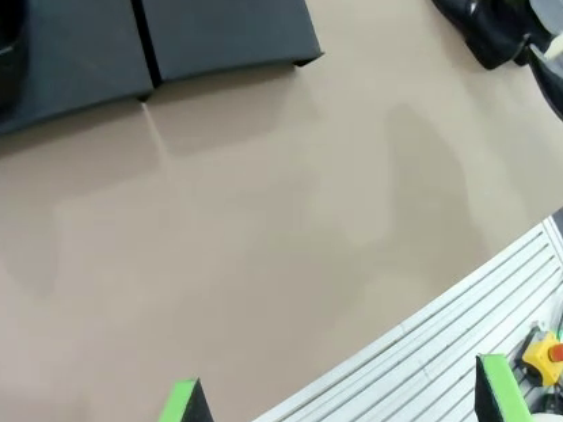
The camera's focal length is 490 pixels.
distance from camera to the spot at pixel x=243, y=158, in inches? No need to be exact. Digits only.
22
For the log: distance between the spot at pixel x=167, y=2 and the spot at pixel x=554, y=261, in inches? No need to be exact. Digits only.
36
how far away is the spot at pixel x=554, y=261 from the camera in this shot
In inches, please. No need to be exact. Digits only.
38
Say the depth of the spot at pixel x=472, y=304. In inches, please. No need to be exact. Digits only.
32
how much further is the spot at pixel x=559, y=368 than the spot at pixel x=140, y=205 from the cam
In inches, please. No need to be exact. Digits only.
11
